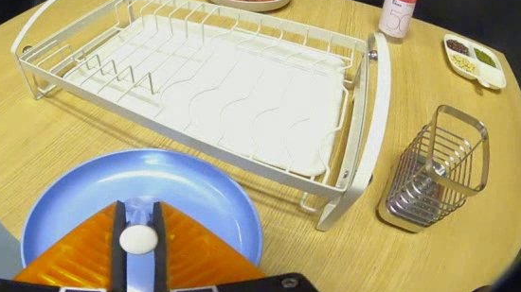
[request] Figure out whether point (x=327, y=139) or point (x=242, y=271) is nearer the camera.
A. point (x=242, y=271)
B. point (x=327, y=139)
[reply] A. point (x=242, y=271)
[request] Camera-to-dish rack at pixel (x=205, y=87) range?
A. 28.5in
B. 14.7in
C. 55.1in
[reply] B. 14.7in
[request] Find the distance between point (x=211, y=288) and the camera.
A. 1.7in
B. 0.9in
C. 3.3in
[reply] C. 3.3in
